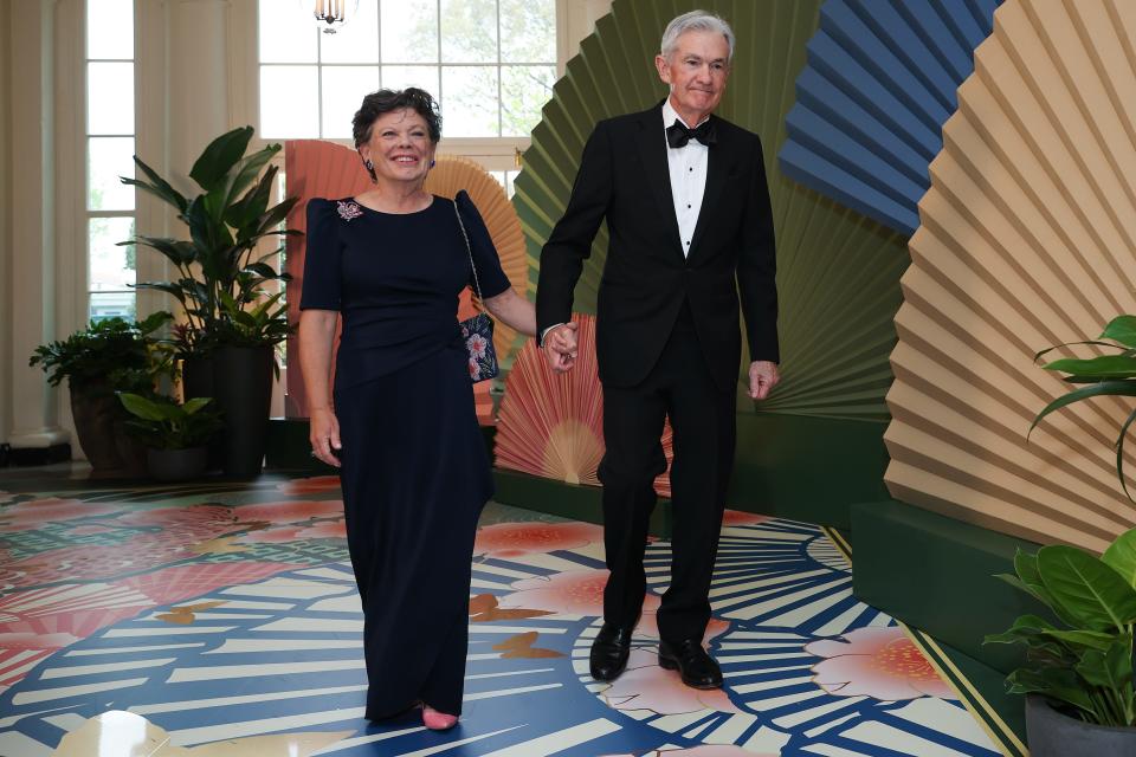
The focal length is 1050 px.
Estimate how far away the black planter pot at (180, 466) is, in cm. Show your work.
Edge pixels: (146, 465), (207, 463)
Real span ≈ 33.1 cm
Span in the image = √((207 - 146)² + (465 - 463)²) = 61 px
Distance from the camera = focal length × real span / span in the image = 1050 × 33.1 / 61 = 569.8 cm
